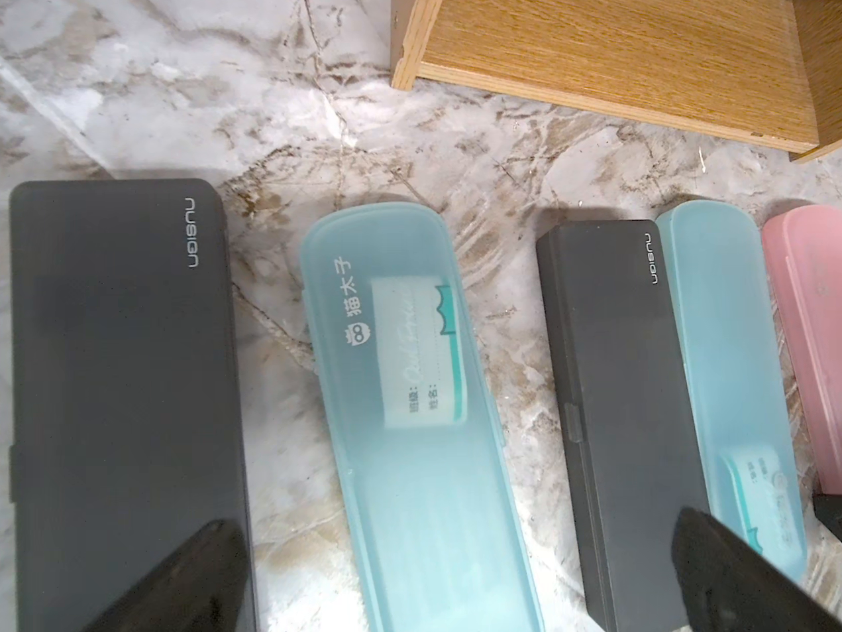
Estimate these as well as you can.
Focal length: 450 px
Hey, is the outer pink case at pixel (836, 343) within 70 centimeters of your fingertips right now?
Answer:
Yes.
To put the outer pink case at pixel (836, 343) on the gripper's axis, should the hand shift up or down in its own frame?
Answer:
Down.
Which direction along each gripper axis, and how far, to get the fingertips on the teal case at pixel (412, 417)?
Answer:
Left: 2.1 centimeters; down: 5.2 centimeters; forward: 9.2 centimeters.
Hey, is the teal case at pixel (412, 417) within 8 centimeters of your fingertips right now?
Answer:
No.
